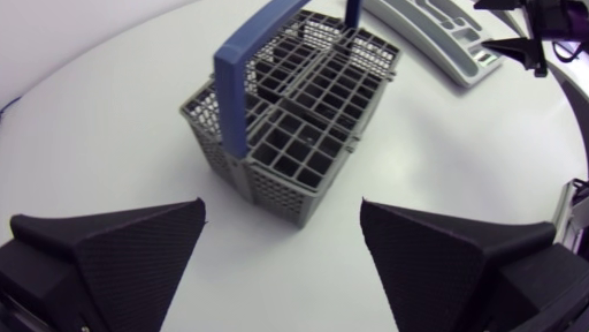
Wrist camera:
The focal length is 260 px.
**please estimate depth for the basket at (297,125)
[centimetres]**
Approximately 21.8cm.

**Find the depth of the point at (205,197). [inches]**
Approximately 12.1in.

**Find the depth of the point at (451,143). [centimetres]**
Approximately 36.0cm.

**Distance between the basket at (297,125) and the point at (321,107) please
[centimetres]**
Approximately 3.0cm.

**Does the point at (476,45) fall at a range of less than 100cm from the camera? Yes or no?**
Yes.

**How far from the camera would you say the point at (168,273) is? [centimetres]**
Approximately 7.5cm.

